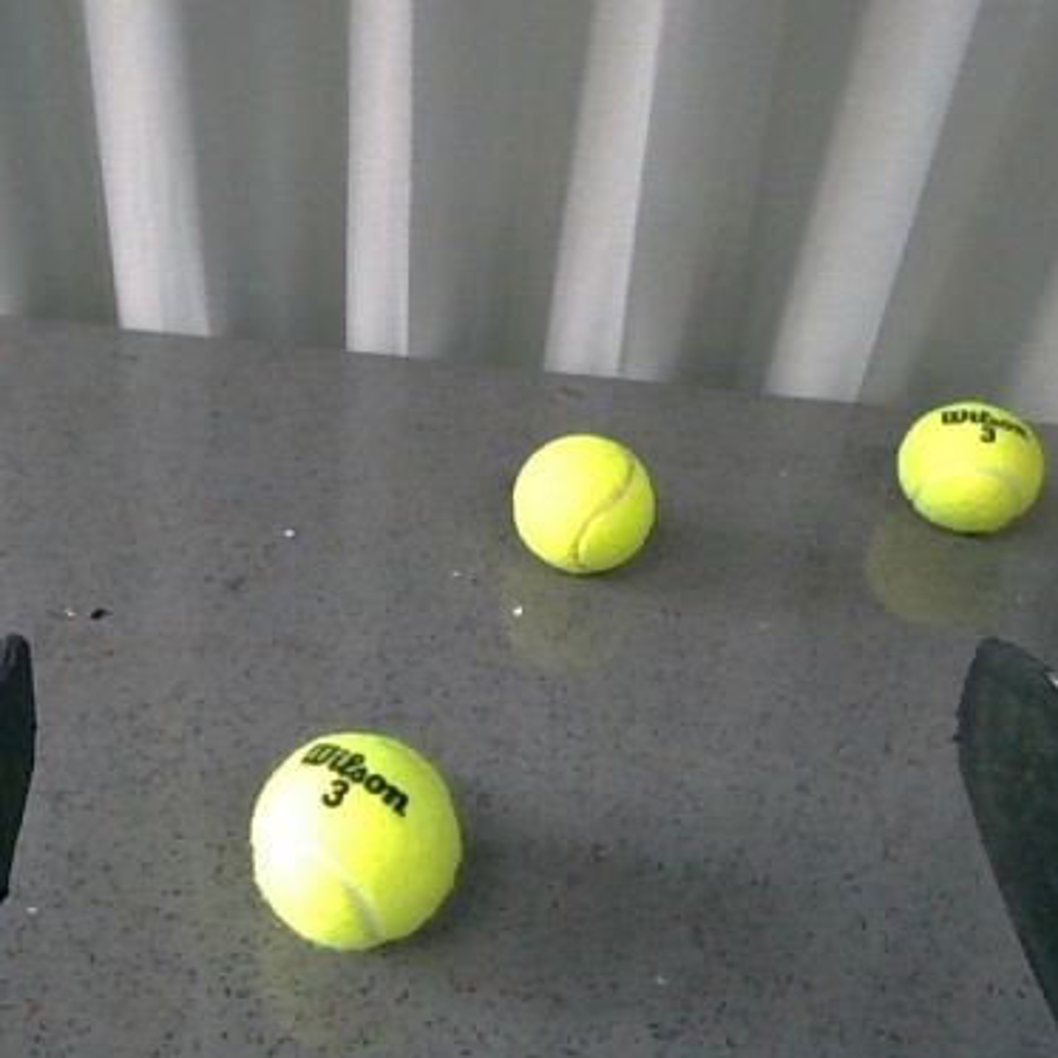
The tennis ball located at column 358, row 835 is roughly 65 millimeters across.
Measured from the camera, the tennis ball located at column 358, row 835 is 343 millimeters away.
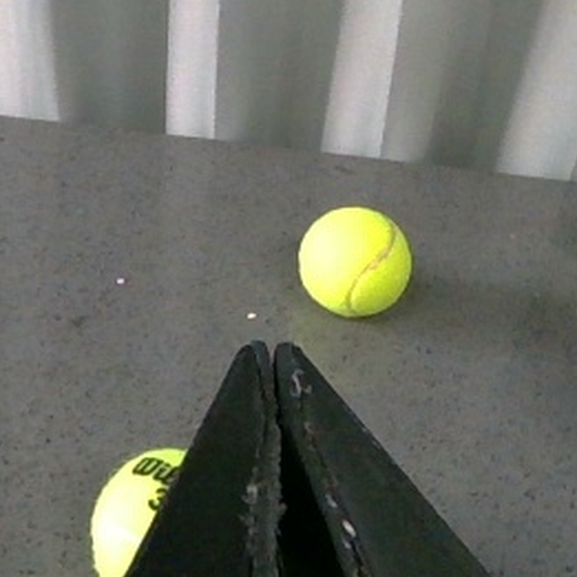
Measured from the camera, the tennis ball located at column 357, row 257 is 512 millimeters away.
